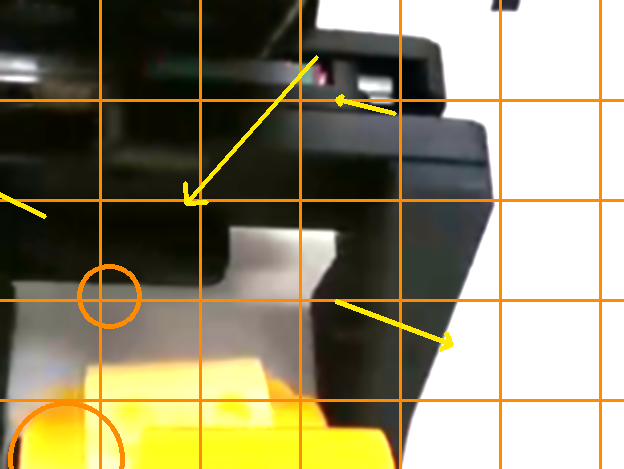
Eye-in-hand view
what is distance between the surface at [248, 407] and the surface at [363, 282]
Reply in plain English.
It's about 1.3 in.

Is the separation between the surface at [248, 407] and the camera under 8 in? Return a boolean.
true

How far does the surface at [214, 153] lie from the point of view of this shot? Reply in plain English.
I'd say 5.4 in.

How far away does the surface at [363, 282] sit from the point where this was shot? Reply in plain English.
5.9 in, roughly.

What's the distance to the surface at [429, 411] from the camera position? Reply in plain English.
It's about 7.4 in away.

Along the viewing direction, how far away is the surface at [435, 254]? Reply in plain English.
It's 5.5 in away.

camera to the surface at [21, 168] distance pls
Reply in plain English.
5.4 in, roughly.

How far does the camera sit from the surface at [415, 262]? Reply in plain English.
That's 5.5 in.

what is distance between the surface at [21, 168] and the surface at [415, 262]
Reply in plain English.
About 2.8 in, straight-line.

